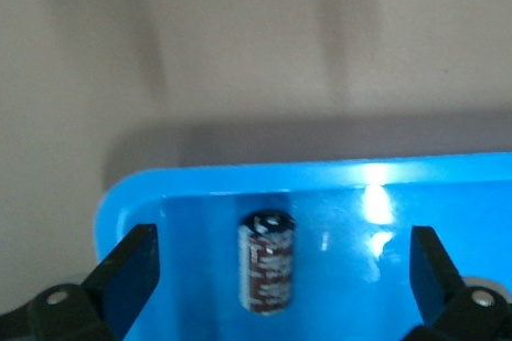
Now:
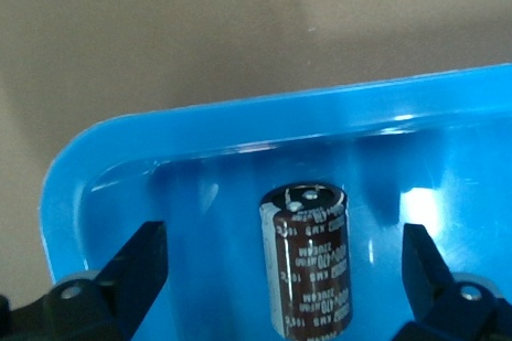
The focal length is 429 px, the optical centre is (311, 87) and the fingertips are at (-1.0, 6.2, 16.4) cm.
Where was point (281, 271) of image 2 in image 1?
[249, 270]
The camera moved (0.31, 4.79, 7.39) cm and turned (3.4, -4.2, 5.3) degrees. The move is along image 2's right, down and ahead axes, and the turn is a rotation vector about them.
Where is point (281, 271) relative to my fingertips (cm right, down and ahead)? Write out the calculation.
In image 1: (249, 270)
Lens distortion: small
Without the rotation = (249, 270) rotated by (-3.4, 4.2, -5.3) degrees = (298, 303)
Parallax in y = 303 - 271 = 32 px
Pixels from centre = 303 - 87 = 216 px
Depth = (focal length · move down - pixels from centre · move ahead) / parallax = (429 · 4.79 - 216 · 7.39) / 32 = (2054.91 - 1596.24) / 32 = 458.67 / 32 = 14.3 cm
Right of the camera = (x - centre x) · depth / focal length = (281 - 311) · 14.3 / 429 = -1.0 cm
Down from the camera = (y - centre y) · depth / focal length = (271 - 87) · 14.3 / 429 = 6.1 cm
Offset = (right, down, depth) - fingertips = (-1.0, 6.1, 14.3) - (-1.0, 6.2, 16.4) = (0.0, -0.1, -2.1) cm
Would the fingertips close on that exact spot? yes
